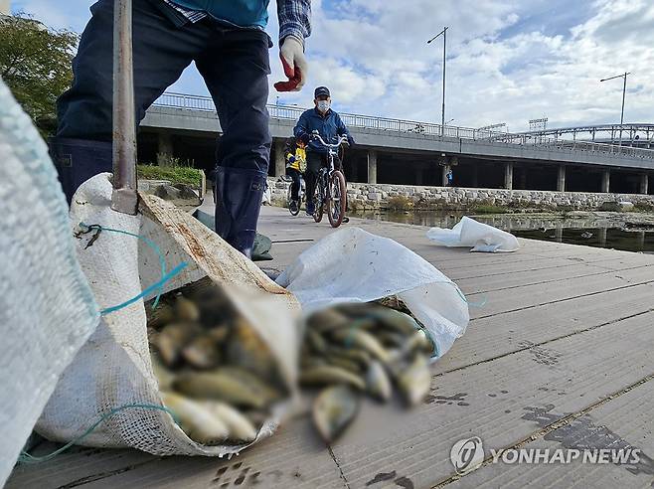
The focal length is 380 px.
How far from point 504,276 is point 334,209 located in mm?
2766

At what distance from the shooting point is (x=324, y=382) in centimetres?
28

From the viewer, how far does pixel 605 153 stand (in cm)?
2303

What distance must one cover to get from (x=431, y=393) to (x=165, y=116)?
16.3m

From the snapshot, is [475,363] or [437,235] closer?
[475,363]

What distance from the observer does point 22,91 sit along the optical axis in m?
9.05

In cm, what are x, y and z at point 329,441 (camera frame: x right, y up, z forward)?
(0, -19, 36)

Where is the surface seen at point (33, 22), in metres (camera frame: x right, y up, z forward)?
(-7.43, 5.62, 9.70)

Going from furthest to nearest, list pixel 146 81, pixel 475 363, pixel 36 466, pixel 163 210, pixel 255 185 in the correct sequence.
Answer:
1. pixel 255 185
2. pixel 146 81
3. pixel 475 363
4. pixel 163 210
5. pixel 36 466

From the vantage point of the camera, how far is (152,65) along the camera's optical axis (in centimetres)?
116

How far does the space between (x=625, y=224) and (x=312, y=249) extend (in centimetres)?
996

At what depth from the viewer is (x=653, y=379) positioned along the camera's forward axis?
32.8 inches

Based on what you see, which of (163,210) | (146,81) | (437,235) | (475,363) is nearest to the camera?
(163,210)

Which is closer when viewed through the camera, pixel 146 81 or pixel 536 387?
pixel 536 387

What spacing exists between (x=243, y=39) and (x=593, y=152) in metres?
27.1

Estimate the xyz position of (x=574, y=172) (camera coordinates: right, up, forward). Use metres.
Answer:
(17.31, 5.03, 26.78)

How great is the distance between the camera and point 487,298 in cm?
145

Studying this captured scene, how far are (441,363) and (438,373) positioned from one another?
6 cm

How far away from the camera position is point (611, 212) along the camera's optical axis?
15.2 metres

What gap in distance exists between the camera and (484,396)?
766 mm

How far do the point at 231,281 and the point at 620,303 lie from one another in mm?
1459

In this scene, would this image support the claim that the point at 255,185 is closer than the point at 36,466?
No

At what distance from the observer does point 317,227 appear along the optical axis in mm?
4359
